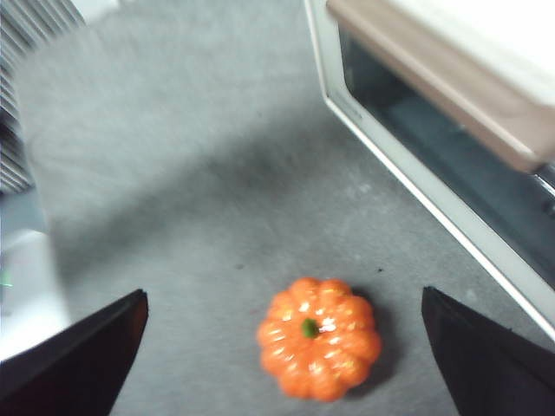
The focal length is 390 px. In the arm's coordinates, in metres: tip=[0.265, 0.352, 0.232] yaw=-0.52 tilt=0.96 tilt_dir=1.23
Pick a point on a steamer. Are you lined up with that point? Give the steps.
Steamer: pixel (416, 182)
Going straight down, the gripper lands at: (341, 380)
Error right in the image ≈ 0.070 m
Error up in the image ≈ 0.144 m
Image right, in the arm's axes = (cos(yaw), sin(yaw)) = (cos(-0.52), sin(-0.52)) = (0.868, -0.497)
Image up, in the arm's axes = (-sin(yaw), cos(yaw)) = (0.497, 0.868)
Move = error right × image right + error up × image up = 0.070 × (0.868, -0.497) + 0.144 × (0.497, 0.868) = (0.132, 0.090) m
Target = tip + move = (0.265, 0.352) + (0.132, 0.090) = (0.397, 0.442) m
Length of the move = √(0.132² + 0.090²) = 0.160 m
Lined up (within 0.02 m)? 0.160 ≥ 0.02, so no
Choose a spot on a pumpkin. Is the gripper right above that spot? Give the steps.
Pumpkin: pixel (318, 349)
Going straight down, the gripper lands at: (341, 380)
Error right in the image ≈ -0.013 m
Error up in the image ≈ 0.018 m
Image right, in the arm's axes = (cos(yaw), sin(yaw)) = (cos(-0.52), sin(-0.52)) = (0.868, -0.497)
Image up, in the arm's axes = (-sin(yaw), cos(yaw)) = (0.497, 0.868)
Move = error right × image right + error up × image up = -0.013 × (0.868, -0.497) + 0.018 × (0.497, 0.868) = (-0.002, 0.022) m
Target = tip + move = (0.265, 0.352) + (-0.002, 0.022) = (0.263, 0.374) m
Length of the move = √((-0.002)² + 0.022²) = 0.022 m
Lined up (within 0.02 m)? 0.022 ≥ 0.02, so no
